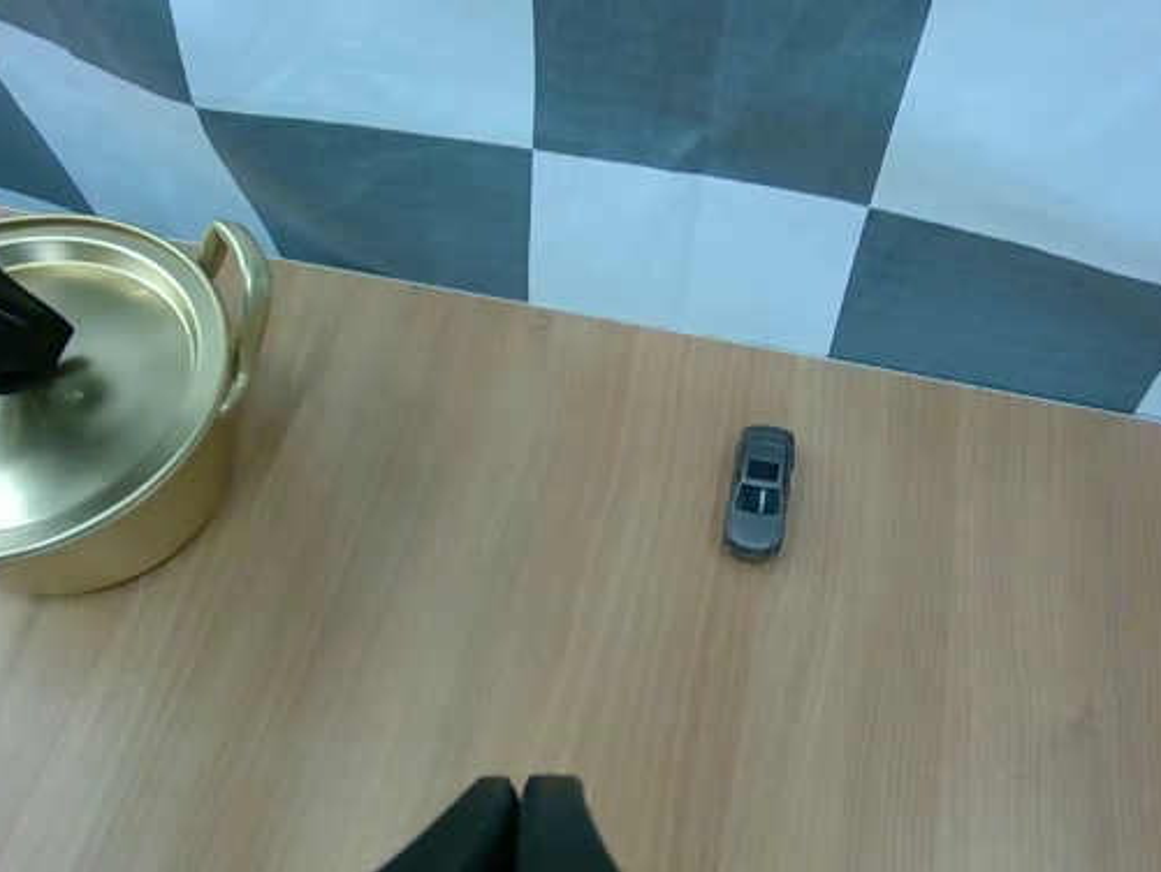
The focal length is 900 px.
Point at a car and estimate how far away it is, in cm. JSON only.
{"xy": [758, 488], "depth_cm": 39.9}
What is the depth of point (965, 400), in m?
0.452
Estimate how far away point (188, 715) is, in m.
0.366
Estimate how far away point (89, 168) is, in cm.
51.8
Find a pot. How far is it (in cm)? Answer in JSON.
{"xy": [54, 513], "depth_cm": 32.9}
